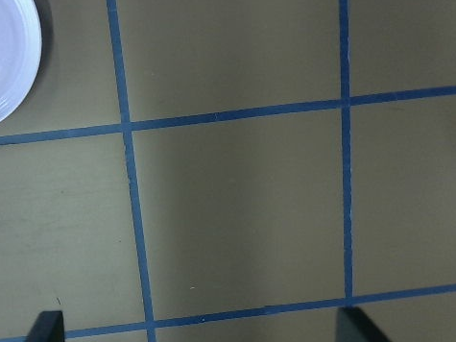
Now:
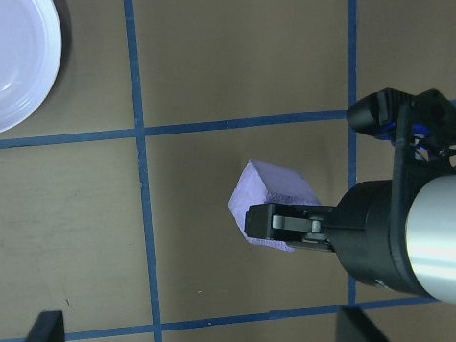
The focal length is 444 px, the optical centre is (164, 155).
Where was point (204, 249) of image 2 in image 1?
[195, 244]
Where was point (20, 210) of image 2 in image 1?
[7, 209]
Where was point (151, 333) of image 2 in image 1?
[144, 331]
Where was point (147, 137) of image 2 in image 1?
[133, 132]
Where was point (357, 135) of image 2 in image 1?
[350, 124]
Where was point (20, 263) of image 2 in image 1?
[9, 263]
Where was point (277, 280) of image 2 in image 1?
[272, 274]
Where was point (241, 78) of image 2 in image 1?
[229, 68]
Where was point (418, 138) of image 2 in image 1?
moved
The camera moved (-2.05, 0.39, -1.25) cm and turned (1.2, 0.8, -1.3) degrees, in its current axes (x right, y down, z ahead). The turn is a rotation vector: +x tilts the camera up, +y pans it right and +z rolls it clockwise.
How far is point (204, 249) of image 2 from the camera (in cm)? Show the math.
Same point in image 1: (195, 244)
Lens distortion: small
Without the rotation = (195, 244) rotated by (-1.2, -0.8, 1.3) degrees = (187, 254)
Shift in x = 187 - 204 = -17 px
Pixels from centre = 187 - 164 = 23 px
Depth = (focal length * move right - pixels from centre * move ahead) / shift = (444 * (-2.05) - 23 * (-1.25)) / (-17) = (-910.2 - (-28.75)) / (-17) = -881.45 / (-17) = 51.9 cm
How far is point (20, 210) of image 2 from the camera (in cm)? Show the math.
Same point in image 1: (7, 209)
Lens distortion: small
Without the rotation = (7, 209) rotated by (-1.2, -0.8, 1.3) degrees = (-2, 215)
Shift in x = -2 - 20 = -22 px
Pixels from centre = -2 - 164 = -166 px
Depth = (focal length * move right - pixels from centre * move ahead) / shift = (444 * (-2.05) - (-166) * (-1.25)) / (-22) = (-910.2 - 207.5) / (-22) = -1117.7 / (-22) = 50.8 cm
